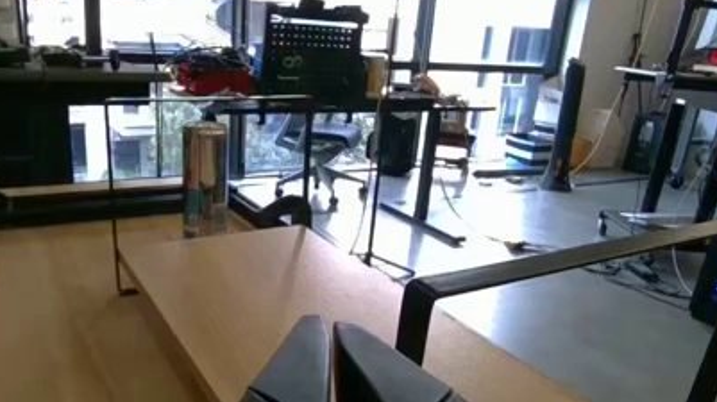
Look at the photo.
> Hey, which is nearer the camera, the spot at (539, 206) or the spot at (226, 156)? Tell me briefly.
The spot at (226, 156), I think.
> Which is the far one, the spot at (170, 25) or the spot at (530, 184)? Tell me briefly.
Looks like the spot at (530, 184).
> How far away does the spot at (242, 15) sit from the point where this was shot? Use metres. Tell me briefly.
Roughly 3.96 m.
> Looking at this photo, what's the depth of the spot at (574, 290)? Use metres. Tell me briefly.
About 3.01 m.
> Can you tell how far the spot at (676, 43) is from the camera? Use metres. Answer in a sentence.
The depth is 3.41 m.
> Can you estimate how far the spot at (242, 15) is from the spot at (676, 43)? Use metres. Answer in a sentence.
I'd say 2.58 m.
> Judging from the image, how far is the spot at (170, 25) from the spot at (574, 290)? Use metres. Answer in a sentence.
The distance is about 2.90 m.
